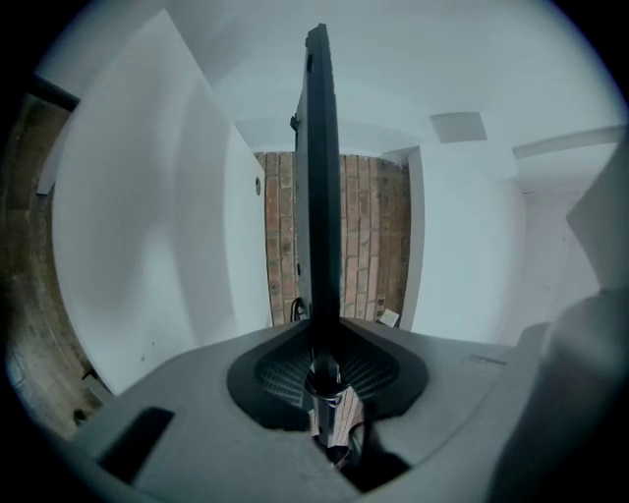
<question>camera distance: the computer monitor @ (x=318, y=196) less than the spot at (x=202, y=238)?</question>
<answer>Yes</answer>
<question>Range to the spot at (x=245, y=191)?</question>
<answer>42.3 cm</answer>
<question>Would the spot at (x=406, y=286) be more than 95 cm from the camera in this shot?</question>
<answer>No</answer>
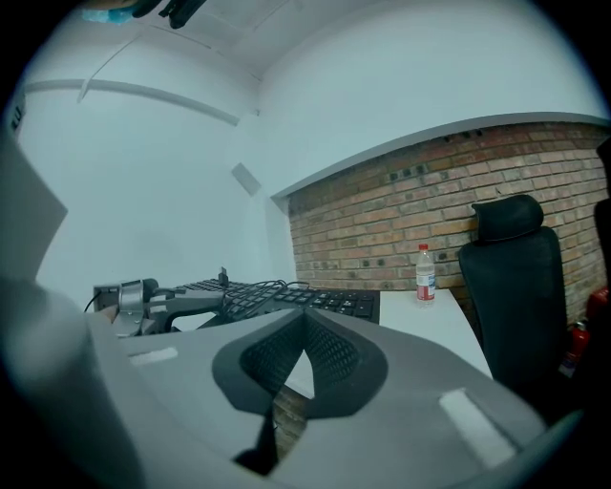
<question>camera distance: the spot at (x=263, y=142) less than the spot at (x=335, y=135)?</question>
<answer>No</answer>
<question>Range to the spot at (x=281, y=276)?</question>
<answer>101.5 cm</answer>
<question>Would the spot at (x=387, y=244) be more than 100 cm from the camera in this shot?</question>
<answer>No</answer>
